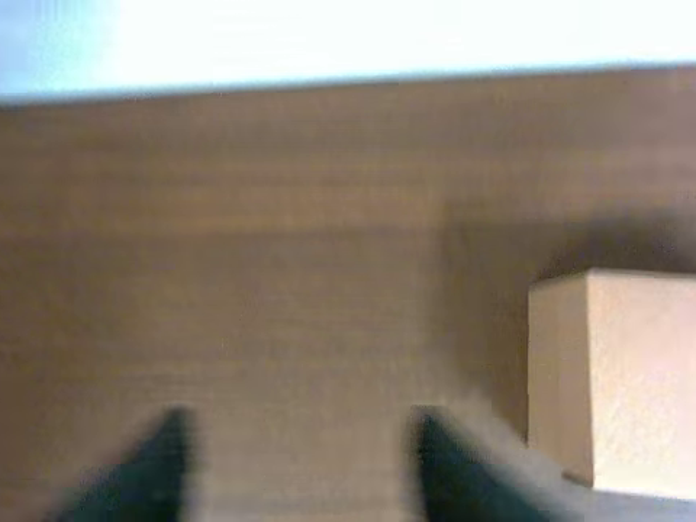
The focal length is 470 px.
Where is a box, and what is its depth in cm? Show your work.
Pixel: (669, 384)
Opposite edges: (648, 273), (648, 493)
Size in pixels = 493 - 273 = 220 px
True size ≈ 13.8 cm
Depth = focal length × true size / size in pixels = 470 × 13.8 / 220 = 29.5 cm
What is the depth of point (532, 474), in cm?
38.7
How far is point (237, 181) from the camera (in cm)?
45.0
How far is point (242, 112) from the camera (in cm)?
46.3
